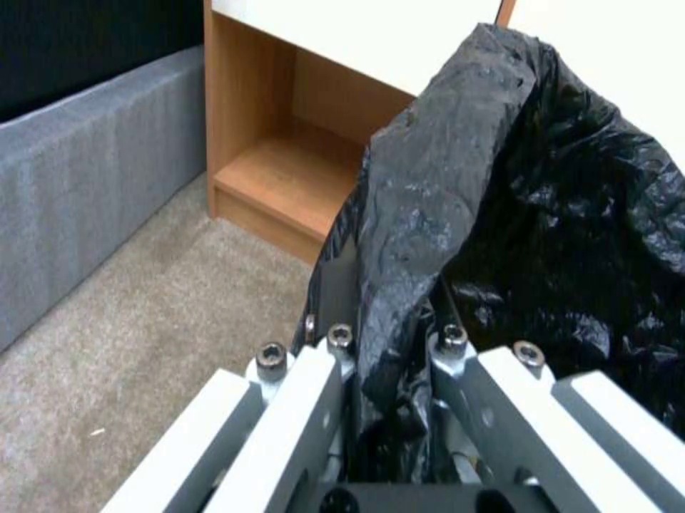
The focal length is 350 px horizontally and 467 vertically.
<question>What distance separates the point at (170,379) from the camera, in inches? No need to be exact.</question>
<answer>17 inches</answer>
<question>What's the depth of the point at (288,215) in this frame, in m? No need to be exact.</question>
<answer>0.59 metres</answer>
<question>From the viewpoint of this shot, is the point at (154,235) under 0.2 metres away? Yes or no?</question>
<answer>no</answer>
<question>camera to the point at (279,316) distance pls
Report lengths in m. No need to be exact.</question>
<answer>0.54 metres</answer>
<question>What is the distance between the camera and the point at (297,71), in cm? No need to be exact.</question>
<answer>79 centimetres</answer>
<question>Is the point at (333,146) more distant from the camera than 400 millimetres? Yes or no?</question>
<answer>yes</answer>
